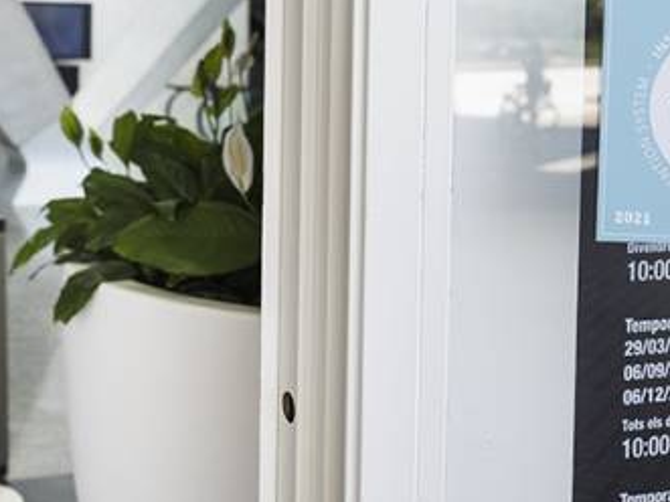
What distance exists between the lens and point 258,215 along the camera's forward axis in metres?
2.68

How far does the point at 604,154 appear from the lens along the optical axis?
184 cm

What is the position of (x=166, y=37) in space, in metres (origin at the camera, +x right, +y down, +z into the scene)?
(-1.92, -2.44, 14.14)

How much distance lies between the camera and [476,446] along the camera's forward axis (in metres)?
1.84

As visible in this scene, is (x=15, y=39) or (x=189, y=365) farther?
(x=15, y=39)

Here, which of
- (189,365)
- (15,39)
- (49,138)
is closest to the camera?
(189,365)

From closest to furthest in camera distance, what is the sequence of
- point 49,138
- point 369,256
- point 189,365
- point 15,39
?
point 369,256 → point 189,365 → point 15,39 → point 49,138

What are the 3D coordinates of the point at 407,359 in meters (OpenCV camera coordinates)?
(0.10, 0.15, 1.78)

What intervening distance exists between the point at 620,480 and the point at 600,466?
1.5 inches

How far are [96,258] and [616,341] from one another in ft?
4.76

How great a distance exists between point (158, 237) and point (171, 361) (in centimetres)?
26

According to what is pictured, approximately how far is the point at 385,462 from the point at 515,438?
7.9 inches

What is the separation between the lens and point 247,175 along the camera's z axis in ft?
8.22

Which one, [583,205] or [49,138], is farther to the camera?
[49,138]

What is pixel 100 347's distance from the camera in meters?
2.75

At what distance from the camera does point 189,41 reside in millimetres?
14447

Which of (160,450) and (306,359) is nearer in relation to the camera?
(306,359)

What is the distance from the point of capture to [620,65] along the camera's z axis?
1813 millimetres

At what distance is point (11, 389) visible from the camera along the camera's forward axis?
5.67 m

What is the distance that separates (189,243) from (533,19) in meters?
1.05

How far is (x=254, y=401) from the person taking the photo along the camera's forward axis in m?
2.51

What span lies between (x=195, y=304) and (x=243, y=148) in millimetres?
331

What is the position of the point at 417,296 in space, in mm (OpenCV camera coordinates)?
(112, 62, 1767)
